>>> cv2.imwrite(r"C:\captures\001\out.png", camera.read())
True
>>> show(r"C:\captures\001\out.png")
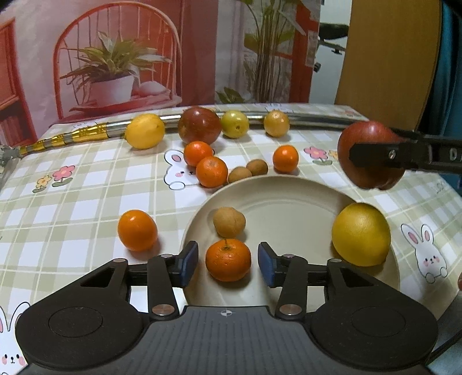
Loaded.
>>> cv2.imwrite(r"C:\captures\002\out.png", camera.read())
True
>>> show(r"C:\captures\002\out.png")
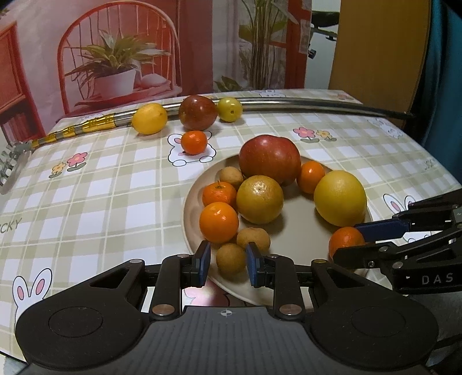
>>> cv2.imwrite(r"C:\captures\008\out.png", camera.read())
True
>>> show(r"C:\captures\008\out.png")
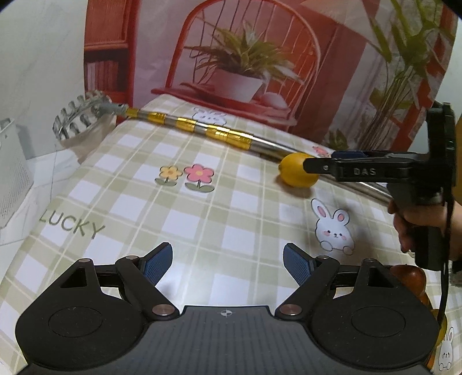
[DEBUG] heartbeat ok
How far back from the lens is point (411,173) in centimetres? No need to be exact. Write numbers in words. Fourteen centimetres
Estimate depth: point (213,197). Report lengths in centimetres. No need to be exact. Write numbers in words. Twenty-seven centimetres
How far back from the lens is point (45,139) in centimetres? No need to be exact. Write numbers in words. Eighty-four centimetres
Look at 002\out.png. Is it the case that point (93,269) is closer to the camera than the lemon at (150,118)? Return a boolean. True
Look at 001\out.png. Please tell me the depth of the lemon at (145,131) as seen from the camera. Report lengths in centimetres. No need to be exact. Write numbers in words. Twenty-eight centimetres
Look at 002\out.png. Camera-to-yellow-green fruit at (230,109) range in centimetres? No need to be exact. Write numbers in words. Thirty-six centimetres
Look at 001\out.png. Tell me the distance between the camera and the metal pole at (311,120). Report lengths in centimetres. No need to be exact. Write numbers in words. Thirty-nine centimetres
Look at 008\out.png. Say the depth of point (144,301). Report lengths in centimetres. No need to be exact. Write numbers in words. Six centimetres
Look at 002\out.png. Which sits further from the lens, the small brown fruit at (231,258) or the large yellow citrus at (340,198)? The large yellow citrus
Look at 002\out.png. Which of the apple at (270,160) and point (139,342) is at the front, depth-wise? Point (139,342)
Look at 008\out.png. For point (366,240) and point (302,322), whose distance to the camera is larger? Point (366,240)
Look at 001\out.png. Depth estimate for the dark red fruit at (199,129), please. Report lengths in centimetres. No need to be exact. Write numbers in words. Twenty-nine centimetres
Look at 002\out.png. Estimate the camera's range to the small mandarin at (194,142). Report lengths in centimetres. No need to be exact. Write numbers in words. Twenty-nine centimetres
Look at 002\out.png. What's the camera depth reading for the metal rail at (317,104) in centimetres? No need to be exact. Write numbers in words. Forty-three centimetres
